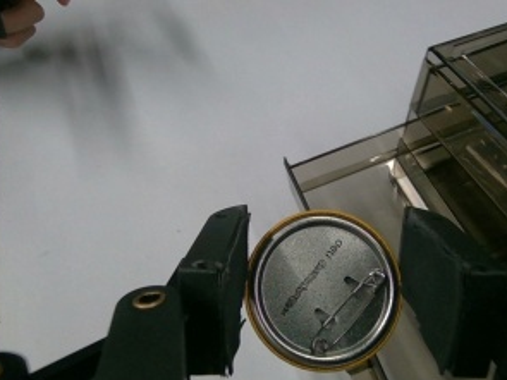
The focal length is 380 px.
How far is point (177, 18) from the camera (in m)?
0.383
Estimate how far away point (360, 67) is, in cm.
32.3
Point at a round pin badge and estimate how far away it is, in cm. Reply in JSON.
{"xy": [322, 291], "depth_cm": 8.6}
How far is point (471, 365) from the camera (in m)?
0.071
